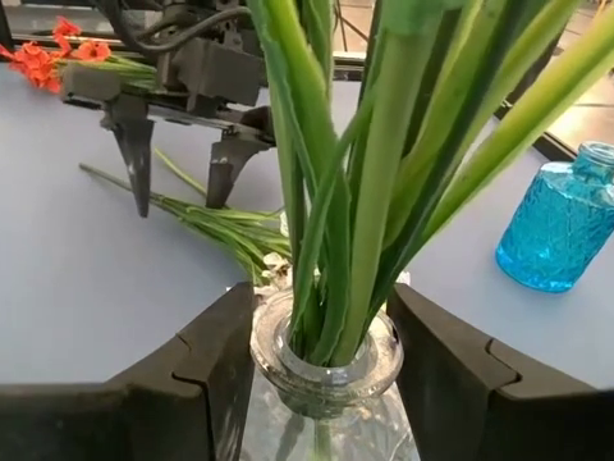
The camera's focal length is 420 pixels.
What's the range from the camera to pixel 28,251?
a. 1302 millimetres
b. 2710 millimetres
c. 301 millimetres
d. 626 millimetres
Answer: c
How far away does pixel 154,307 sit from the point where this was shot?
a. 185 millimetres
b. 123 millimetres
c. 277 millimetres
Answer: c
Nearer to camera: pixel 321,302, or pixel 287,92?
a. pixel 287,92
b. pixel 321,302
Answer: a
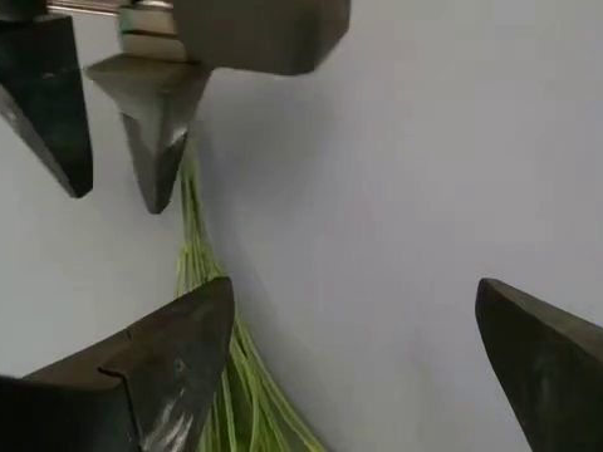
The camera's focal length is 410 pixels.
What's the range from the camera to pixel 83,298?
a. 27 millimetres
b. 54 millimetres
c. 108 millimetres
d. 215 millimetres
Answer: d
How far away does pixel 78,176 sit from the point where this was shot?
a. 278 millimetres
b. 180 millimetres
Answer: b
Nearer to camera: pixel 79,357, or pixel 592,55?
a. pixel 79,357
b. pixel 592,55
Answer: a
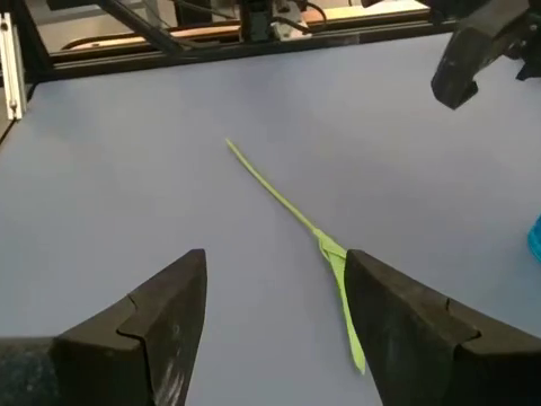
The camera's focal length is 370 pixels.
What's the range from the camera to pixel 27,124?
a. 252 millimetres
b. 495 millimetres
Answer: b
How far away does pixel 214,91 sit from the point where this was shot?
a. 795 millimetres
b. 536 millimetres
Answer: b
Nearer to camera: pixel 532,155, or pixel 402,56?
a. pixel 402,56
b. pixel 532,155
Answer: b
